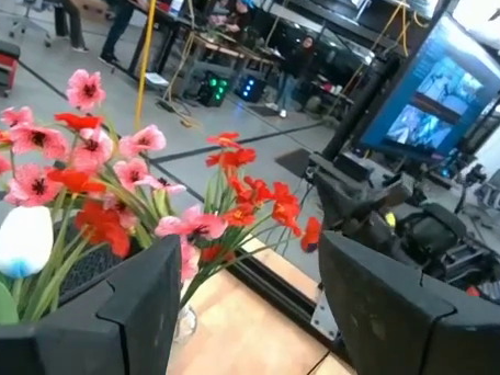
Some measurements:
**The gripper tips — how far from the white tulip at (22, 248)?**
178 millimetres away.

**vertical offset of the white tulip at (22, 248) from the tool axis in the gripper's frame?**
You'd move 62 millimetres down.

